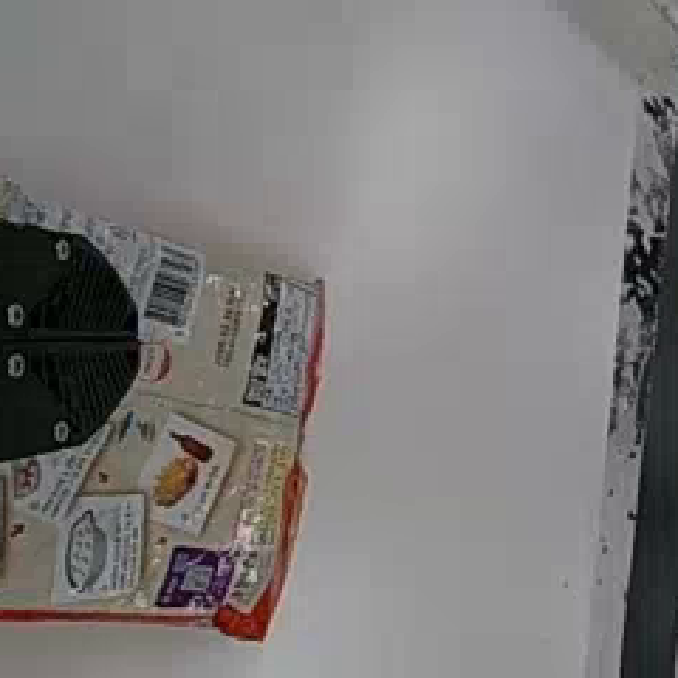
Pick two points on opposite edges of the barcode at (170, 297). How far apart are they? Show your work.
Physical span: about 3.0 cm
Edge pixels: (164, 323), (183, 252)
Apparent span = sqrt((183 - 164)^2 + (323 - 252)^2) = 73 px
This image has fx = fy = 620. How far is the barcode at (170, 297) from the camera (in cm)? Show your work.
Depth = focal length * physical span / apparent span = 620 * 3.0 / 73 = 25.5 cm
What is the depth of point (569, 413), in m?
0.45
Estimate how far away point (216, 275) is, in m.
0.25
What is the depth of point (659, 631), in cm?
189.2
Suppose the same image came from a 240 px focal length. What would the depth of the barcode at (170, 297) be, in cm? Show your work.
Depth = focal length * physical span / apparent span = 240 * 3.0 / 73 = 9.9 cm
